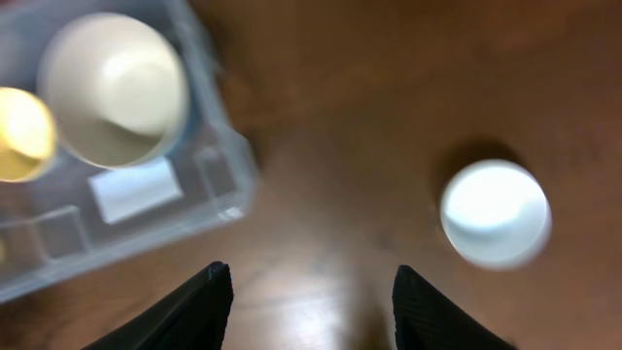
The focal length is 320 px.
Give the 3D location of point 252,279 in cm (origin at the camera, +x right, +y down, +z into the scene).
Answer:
(-7.9, 14.9, 44.4)

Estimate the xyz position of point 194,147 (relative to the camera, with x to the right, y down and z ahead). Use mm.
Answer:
(-157, -37, 438)

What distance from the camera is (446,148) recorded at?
0.409 m

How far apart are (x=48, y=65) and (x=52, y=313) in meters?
0.372

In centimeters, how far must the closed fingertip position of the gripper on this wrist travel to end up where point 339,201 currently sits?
33.4

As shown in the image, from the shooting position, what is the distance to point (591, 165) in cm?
39.4

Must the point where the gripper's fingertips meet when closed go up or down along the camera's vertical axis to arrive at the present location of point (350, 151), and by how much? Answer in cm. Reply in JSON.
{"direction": "up", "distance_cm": 6.5}

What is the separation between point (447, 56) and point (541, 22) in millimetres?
119

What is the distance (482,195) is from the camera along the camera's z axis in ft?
1.331

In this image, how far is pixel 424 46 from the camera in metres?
0.403

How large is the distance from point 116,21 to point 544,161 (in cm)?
53.7

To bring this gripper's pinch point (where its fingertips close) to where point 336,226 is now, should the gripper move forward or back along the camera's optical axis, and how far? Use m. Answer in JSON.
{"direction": "forward", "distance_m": 0.334}

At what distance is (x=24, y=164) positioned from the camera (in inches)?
16.20

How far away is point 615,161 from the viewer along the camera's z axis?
0.391 meters

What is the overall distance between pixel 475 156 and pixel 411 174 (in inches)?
3.32

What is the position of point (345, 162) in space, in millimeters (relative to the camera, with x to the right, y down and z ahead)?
(50, -15, 422)

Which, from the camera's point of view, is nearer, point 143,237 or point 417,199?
point 417,199

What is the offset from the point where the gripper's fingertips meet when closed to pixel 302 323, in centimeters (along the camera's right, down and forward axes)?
(-0.7, 17.6, 34.8)

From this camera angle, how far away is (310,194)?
0.429m

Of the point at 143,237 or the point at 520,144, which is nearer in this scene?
the point at 520,144

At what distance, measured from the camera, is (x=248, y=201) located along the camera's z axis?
0.437 meters

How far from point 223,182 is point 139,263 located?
0.177 metres

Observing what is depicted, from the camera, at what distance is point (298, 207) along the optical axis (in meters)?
0.432

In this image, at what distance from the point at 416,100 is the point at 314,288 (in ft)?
0.944

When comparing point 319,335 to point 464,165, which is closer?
point 464,165
